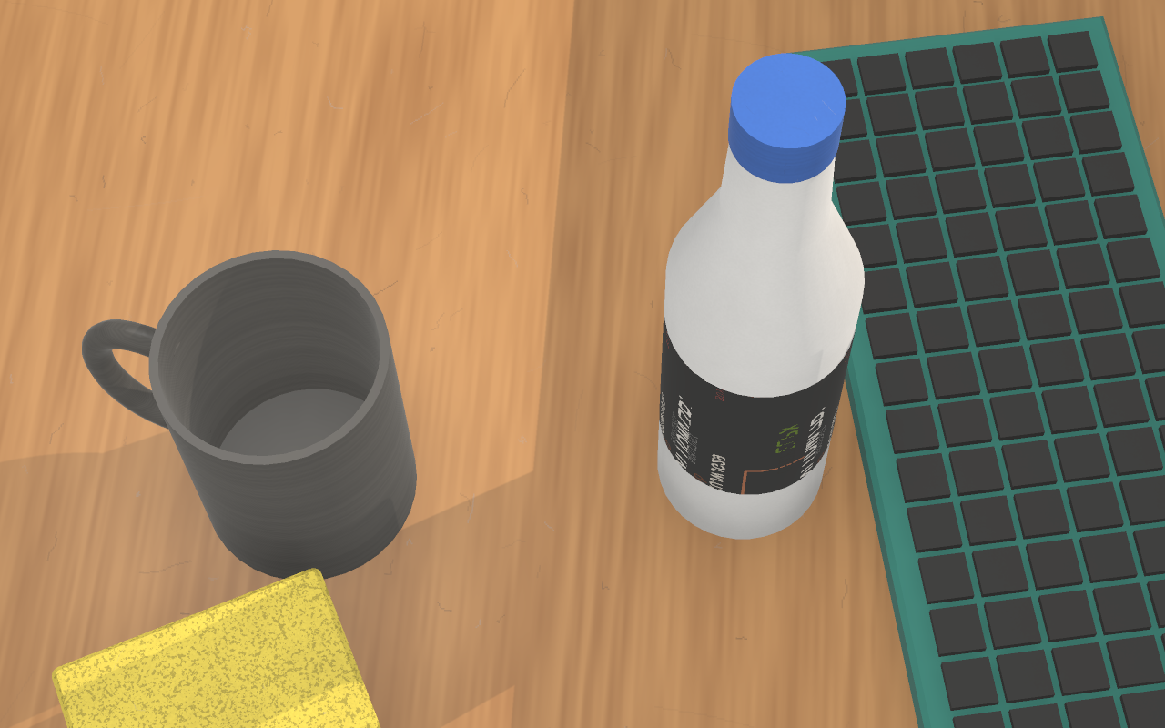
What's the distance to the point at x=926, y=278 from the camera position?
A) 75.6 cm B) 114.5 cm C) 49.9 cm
A
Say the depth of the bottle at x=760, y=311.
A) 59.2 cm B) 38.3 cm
A
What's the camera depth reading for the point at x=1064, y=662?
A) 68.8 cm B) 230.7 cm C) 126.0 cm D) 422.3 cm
A
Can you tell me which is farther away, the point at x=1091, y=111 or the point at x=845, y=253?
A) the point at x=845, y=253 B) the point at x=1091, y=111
B
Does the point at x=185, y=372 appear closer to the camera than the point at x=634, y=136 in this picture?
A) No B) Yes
B
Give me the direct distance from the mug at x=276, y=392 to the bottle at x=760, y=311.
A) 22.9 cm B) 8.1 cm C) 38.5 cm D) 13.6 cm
A
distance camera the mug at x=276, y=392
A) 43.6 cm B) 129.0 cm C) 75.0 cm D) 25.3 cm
C
